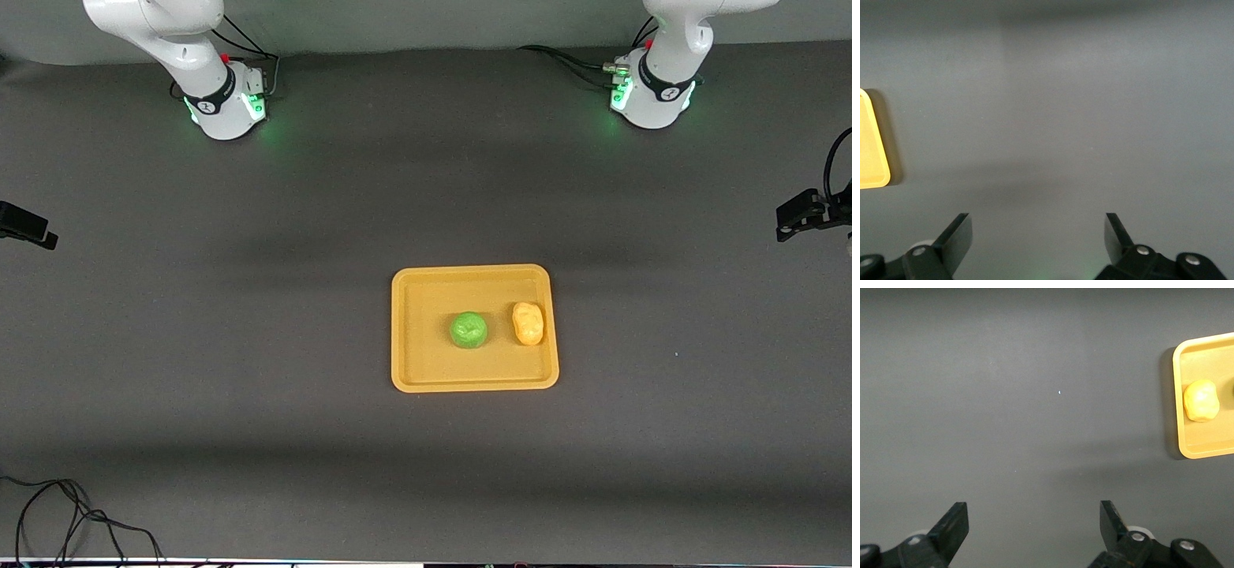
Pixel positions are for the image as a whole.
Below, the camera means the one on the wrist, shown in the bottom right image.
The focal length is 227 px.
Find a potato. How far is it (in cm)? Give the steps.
Location: (1202, 400)
Edges: (1196, 381), (1205, 421)
Size in pixels = sqrt((1205 - 1196)^2 + (421 - 381)^2) = 41 px
Physical size ≈ 8.8 cm
Distance from the camera = focal length * physical size / size in pixels = 227 * 8.8 / 41 = 48.7 cm
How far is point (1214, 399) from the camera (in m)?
0.47
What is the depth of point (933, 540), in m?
0.11
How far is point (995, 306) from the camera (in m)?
0.50
